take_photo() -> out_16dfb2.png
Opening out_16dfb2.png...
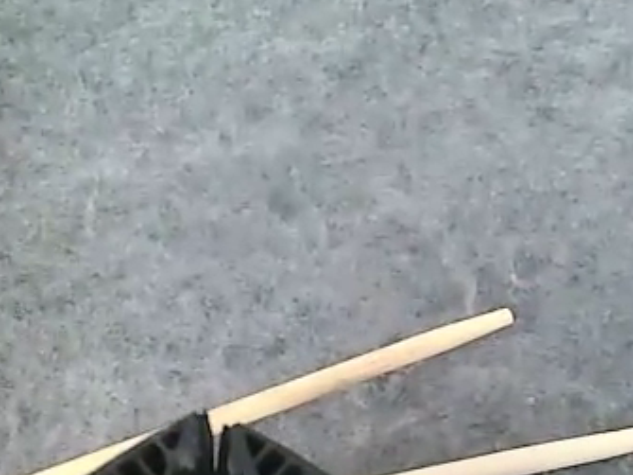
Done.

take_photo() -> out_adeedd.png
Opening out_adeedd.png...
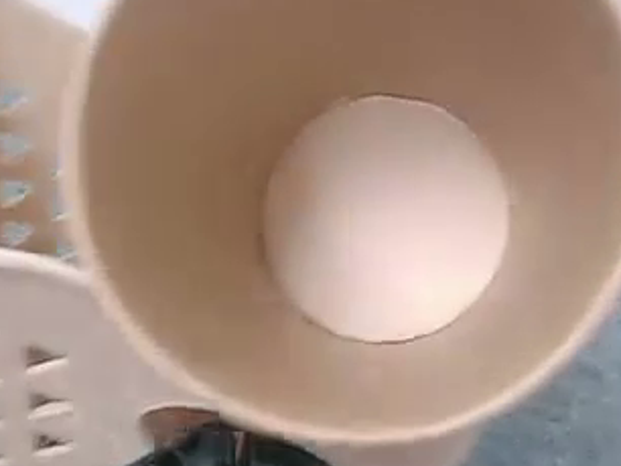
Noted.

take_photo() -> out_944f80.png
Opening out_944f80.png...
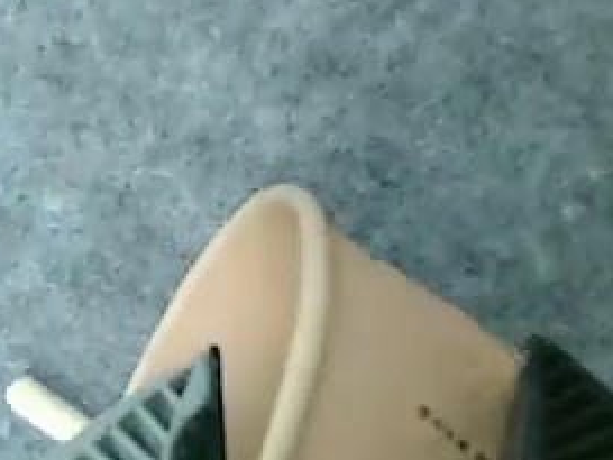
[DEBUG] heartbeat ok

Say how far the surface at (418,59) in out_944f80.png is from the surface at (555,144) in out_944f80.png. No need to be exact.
3 centimeters
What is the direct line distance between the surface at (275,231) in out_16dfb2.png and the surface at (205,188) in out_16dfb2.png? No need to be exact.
2 centimeters
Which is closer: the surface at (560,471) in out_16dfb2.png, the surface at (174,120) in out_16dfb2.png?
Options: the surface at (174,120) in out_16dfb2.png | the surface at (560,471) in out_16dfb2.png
the surface at (560,471) in out_16dfb2.png
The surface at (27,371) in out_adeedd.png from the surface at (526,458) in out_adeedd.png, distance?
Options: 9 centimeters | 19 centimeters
19 centimeters
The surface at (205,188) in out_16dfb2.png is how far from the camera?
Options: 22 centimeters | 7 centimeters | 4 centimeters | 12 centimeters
22 centimeters
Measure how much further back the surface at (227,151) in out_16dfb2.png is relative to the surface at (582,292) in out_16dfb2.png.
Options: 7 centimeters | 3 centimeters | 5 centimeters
3 centimeters
